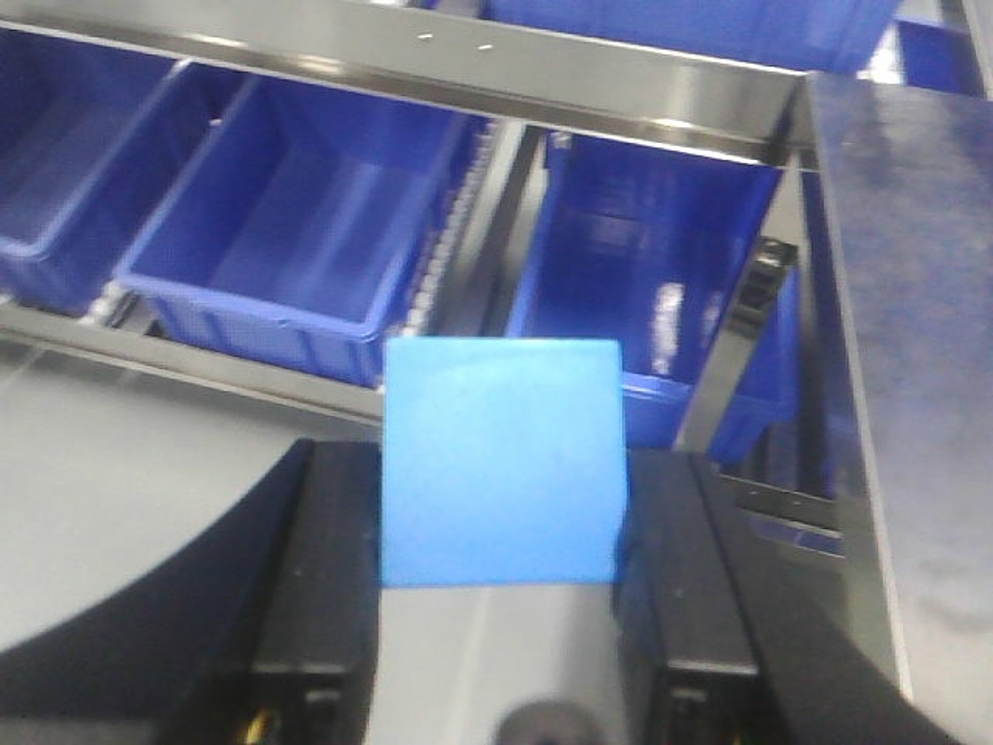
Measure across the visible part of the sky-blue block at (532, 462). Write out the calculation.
Physical size ≈ 3.6 cm
Opposite edges: (384, 462), (624, 462)
Size in the image = 624 - 384 = 240 px
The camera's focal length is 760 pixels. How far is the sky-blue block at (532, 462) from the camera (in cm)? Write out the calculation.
Distance = focal length × physical size / size in the image = 760 × 3.6 / 240 = 11.4 cm
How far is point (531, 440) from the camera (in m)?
0.115
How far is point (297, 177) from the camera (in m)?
1.263
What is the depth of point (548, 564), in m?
0.113
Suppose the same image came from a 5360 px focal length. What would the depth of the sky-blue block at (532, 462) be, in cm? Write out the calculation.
Distance = focal length × physical size / size in the image = 5360 × 3.6 / 240 = 80.4 cm
